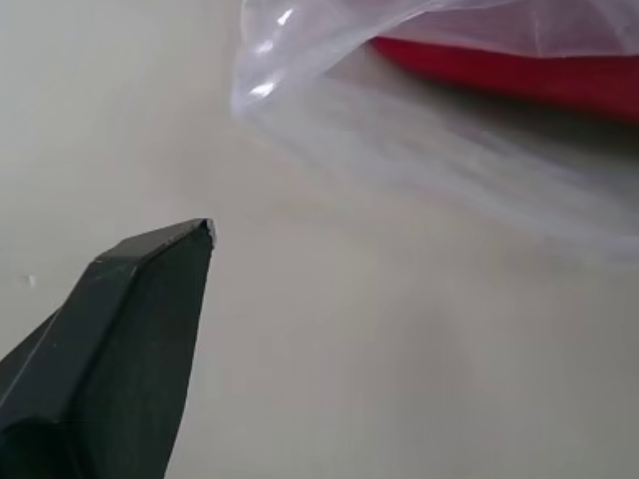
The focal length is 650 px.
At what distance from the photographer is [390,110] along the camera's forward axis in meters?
0.176

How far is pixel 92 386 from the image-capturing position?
2.56 inches

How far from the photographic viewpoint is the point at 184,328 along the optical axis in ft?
0.291

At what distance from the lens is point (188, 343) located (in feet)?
0.297

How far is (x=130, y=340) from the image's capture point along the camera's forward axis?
0.234 feet

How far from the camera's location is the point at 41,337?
2.70 inches

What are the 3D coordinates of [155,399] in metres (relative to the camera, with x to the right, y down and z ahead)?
(-0.019, 0.019, 0.079)

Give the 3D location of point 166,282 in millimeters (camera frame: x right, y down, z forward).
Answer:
(-19, 5, 82)

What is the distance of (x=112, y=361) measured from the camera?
0.224ft

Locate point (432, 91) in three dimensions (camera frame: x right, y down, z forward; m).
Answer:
(0.032, -0.042, 0.178)

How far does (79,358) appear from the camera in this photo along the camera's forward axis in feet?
0.216

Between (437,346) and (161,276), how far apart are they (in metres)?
0.084

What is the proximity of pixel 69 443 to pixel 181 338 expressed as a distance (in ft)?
0.085

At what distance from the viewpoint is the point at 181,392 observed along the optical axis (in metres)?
0.088
